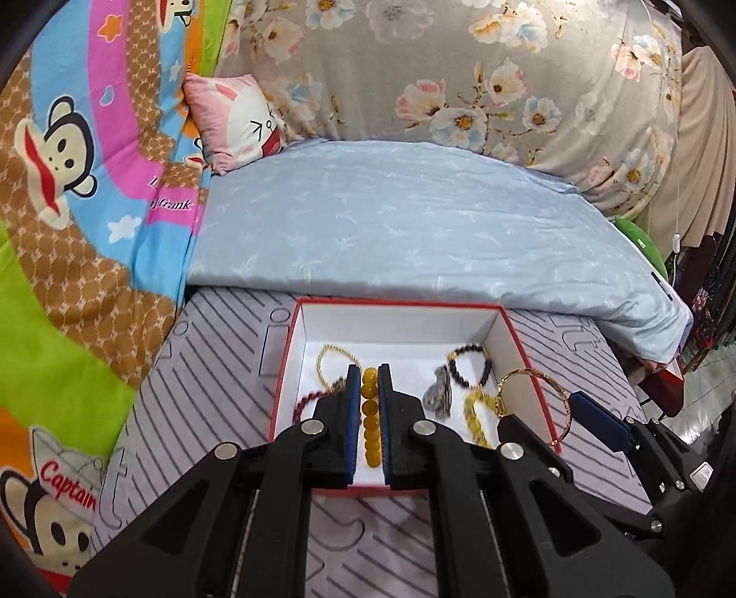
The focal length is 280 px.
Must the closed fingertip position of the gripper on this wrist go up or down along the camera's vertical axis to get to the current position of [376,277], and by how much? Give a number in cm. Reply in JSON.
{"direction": "up", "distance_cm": 6.2}

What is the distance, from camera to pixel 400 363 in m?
0.312

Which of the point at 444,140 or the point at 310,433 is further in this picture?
the point at 444,140

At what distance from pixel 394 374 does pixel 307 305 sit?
0.394 feet

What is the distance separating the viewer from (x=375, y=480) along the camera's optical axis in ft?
0.684

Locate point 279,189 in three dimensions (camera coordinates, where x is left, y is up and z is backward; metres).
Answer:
(0.201, 0.248, -0.587)

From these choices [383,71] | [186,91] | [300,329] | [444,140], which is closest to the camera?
[300,329]

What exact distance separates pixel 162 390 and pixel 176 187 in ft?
1.412

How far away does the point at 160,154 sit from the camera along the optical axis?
0.427 m

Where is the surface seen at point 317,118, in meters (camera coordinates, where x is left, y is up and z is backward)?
(0.188, 0.669, -0.887)

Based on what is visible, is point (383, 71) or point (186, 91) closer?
point (186, 91)

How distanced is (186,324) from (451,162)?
3.019 feet

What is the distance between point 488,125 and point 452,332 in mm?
948

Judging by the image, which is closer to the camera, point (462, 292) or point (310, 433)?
point (310, 433)

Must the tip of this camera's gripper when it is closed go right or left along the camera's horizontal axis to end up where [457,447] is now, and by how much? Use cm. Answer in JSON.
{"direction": "right", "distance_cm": 2.5}

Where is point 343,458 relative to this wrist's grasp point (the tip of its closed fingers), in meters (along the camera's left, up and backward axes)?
(0.007, -0.009, 0.062)

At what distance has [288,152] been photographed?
856mm

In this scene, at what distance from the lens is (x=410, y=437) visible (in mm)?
75

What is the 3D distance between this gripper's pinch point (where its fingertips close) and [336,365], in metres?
0.180

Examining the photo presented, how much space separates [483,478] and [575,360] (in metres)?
0.366

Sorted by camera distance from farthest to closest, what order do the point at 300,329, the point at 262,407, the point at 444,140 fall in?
the point at 444,140, the point at 300,329, the point at 262,407

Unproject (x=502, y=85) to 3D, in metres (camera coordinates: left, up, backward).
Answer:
(-0.480, 0.764, -0.716)

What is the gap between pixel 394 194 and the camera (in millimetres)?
607

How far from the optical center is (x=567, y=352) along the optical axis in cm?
32.7

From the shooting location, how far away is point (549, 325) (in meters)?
0.368

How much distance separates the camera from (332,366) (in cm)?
30.1

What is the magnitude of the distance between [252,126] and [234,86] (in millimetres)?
159
